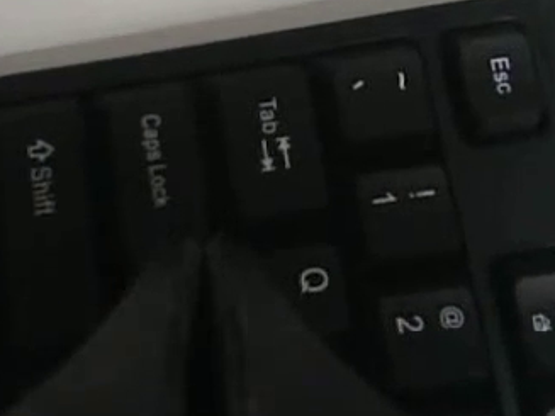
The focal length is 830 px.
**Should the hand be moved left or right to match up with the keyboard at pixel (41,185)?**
left

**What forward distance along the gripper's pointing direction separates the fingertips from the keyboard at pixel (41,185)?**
2.4 cm

